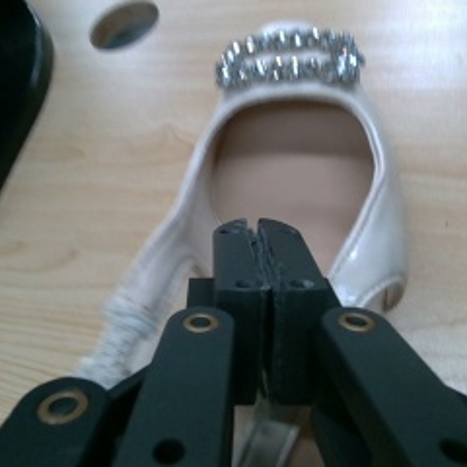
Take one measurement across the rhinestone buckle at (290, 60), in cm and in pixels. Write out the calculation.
True size ≈ 1.9 cm
Edge pixels: (289, 32), (291, 81)
Apparent size = √((291 − 289)² + (81 − 32)²) = 49 px
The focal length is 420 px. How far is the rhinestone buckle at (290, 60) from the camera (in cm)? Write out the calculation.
Depth = focal length × true size / apparent size = 420 × 1.9 / 49 = 16.3 cm
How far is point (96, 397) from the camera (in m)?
0.06
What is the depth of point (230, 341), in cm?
6.8
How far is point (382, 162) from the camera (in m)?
0.17
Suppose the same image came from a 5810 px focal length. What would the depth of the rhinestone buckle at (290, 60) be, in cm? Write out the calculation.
Depth = focal length × true size / apparent size = 5810 × 1.9 / 49 = 225.3 cm
